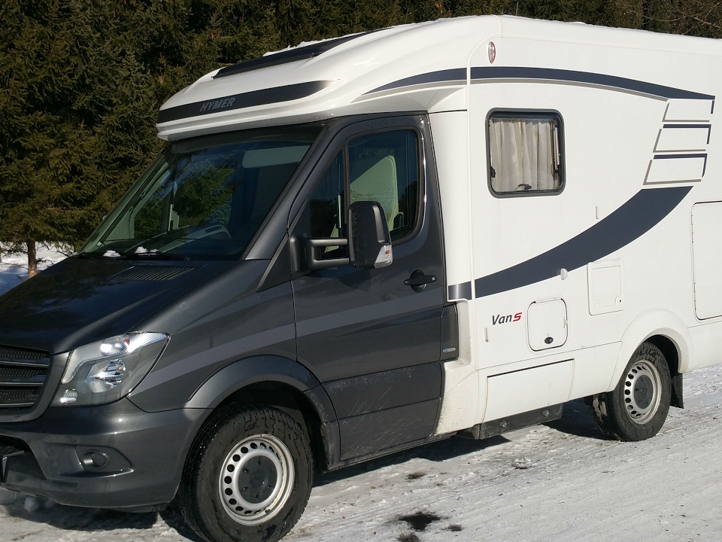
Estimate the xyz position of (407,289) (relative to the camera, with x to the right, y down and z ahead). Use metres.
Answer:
(0.29, 0.12, 5.66)

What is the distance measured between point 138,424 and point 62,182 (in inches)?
346

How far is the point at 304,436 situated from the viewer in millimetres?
5274

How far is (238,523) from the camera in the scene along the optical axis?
16.3ft

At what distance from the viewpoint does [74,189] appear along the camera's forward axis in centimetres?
1241

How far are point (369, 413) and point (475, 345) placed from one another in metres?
0.92

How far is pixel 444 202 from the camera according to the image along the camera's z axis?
591 cm

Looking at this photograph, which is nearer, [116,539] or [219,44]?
[116,539]

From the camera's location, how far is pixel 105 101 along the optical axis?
12.5m

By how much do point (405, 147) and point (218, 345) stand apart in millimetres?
1910

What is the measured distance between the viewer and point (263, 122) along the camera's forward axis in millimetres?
5597

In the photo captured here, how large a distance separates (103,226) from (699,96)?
4966 millimetres

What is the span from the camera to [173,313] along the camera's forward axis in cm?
462

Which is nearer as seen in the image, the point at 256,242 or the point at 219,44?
the point at 256,242

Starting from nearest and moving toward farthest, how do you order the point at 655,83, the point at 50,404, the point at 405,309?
the point at 50,404 < the point at 405,309 < the point at 655,83

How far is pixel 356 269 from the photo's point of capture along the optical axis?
5.36 m

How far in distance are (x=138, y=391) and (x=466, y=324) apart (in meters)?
2.33

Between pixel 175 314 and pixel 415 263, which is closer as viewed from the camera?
pixel 175 314

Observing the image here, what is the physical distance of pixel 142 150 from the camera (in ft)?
42.7

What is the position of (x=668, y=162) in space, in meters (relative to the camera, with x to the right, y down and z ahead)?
(2.49, -0.88, 7.34)

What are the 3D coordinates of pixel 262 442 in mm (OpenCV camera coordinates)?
(-560, 968, 5060)

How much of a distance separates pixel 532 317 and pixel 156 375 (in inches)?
114

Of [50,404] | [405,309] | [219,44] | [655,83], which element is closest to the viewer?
[50,404]
